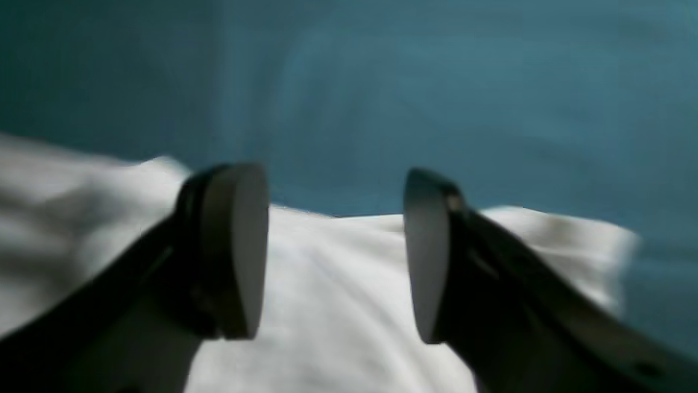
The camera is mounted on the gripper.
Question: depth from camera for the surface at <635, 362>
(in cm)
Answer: 5.3 centimeters.

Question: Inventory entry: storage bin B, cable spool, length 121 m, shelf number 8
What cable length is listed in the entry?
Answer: 121 m

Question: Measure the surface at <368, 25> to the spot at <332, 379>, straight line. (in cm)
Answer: 28.4 centimeters.

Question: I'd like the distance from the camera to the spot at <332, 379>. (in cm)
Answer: 22.5 centimeters.

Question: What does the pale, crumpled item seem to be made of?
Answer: It seems to be made of soft fabric.

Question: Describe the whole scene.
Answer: Two dark gripper fingers with grey inner pads reach in from the lower part of the view. Between and around them is a rumpled whitish cloth, with a plain blue-teal surface behind it. Much of the picture is blurry.

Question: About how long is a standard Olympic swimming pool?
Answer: 50 metres

